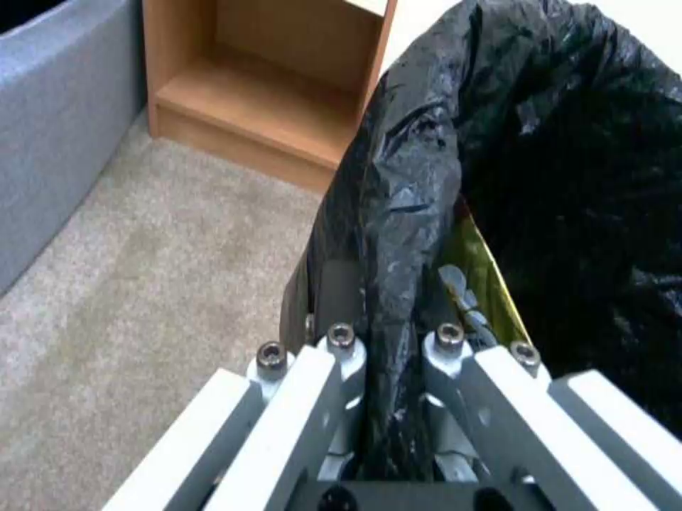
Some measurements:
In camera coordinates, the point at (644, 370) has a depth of 201 millimeters.
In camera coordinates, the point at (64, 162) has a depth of 466 millimeters.
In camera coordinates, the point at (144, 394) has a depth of 386 millimeters.
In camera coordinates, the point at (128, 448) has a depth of 351 millimeters.
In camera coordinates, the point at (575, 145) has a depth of 194 millimeters.
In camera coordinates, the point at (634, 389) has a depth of 203 millimeters.
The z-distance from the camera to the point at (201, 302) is 479 millimeters.
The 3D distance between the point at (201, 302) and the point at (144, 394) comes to 118 millimeters.
